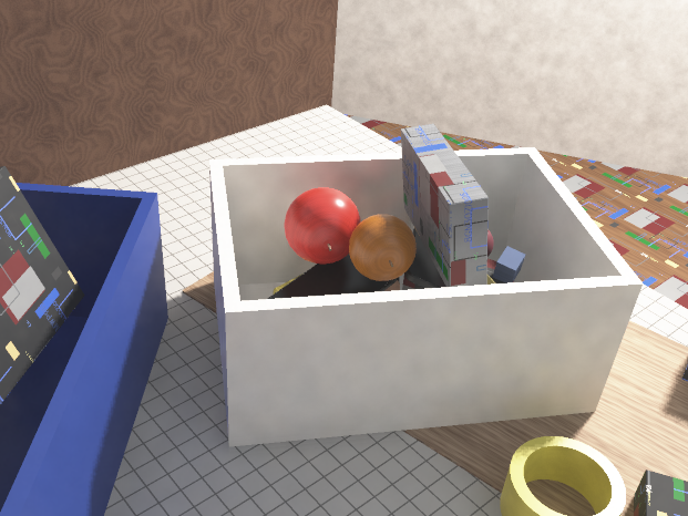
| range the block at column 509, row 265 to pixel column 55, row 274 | 45.4 centimetres |
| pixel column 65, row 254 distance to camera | 83.2 centimetres |
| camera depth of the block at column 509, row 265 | 82.4 centimetres |
